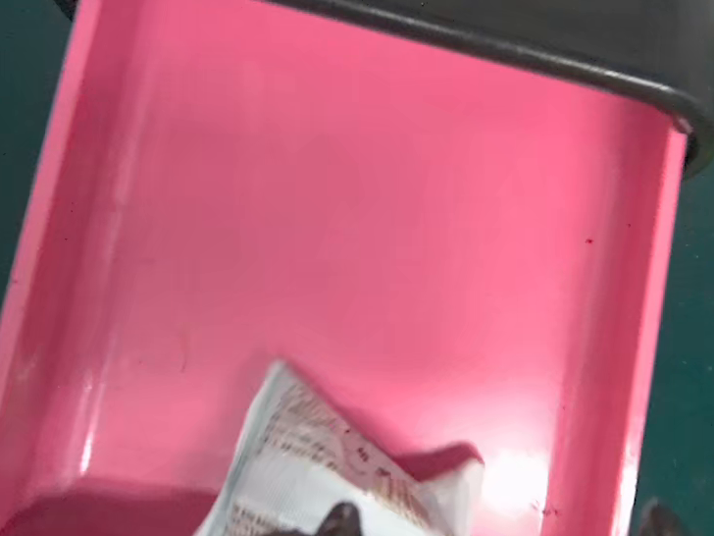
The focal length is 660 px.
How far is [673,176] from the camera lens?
166mm

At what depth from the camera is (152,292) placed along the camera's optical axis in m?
0.218

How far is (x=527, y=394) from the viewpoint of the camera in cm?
20.6

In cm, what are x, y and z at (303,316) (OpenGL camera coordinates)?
(-1.4, -1.3, -21.4)

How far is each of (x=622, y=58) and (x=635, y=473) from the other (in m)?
0.105

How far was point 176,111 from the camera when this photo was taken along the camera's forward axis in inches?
8.42

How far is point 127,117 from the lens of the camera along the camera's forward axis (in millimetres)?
212

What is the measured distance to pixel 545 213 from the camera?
20.3cm

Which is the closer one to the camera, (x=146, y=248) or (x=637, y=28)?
(x=637, y=28)

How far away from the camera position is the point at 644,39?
162 millimetres

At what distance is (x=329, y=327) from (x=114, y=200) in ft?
0.236

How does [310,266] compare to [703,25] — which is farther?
[310,266]

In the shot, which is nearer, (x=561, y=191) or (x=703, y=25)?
(x=703, y=25)

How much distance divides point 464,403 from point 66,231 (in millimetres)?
121

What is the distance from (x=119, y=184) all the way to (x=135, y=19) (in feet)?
0.150

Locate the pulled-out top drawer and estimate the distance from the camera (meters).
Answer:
[339,210], 0.212 meters

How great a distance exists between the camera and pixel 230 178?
0.704ft

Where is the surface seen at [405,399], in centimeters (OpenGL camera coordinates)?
(1.7, -3.7, -21.0)
